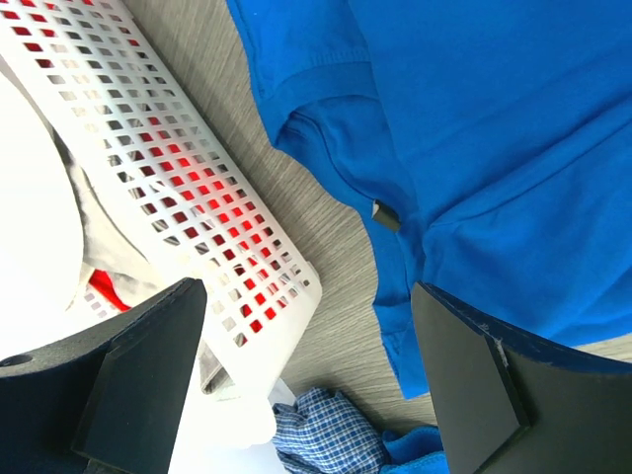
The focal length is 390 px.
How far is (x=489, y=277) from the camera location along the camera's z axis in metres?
0.178

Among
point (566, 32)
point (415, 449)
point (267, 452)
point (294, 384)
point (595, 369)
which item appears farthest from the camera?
point (267, 452)

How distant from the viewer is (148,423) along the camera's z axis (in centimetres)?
9.7

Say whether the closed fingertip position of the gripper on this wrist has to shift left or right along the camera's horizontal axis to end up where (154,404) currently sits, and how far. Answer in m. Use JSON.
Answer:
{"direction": "left", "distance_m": 0.039}

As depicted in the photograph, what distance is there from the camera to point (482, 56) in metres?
0.146

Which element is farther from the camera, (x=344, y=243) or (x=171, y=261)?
(x=344, y=243)

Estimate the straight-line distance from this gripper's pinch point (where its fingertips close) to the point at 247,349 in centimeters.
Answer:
7.4

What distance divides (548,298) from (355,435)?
0.198 meters

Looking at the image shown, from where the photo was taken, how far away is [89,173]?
0.188m

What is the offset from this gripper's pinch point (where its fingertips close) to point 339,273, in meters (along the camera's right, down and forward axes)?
(0.019, 0.005, 0.120)

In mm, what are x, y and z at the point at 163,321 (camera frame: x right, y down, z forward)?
(-42, 23, 106)

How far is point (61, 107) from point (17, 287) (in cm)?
27.6

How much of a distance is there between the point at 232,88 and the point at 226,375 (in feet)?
0.725

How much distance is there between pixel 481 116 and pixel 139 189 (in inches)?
6.67

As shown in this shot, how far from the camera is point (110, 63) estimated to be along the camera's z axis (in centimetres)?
23.5

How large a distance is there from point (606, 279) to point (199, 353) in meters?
0.298

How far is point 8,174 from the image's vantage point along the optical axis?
28.7 centimetres

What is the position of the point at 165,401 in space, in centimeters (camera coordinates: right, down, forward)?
(-4.3, 4.6, 10.8)

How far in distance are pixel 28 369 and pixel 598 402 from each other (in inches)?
3.37

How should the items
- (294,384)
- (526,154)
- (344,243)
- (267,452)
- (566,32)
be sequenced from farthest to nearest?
1. (267,452)
2. (294,384)
3. (344,243)
4. (526,154)
5. (566,32)

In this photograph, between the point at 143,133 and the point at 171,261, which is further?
the point at 143,133

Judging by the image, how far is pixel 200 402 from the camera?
0.334m

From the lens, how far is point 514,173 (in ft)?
0.509

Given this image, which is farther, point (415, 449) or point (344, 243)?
point (415, 449)

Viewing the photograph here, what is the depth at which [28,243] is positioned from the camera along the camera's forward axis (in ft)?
1.086

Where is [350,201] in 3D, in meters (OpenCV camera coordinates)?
(0.018, -0.021, 0.214)

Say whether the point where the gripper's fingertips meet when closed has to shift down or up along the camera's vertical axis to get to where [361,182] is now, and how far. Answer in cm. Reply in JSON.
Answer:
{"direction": "up", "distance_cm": 4.8}
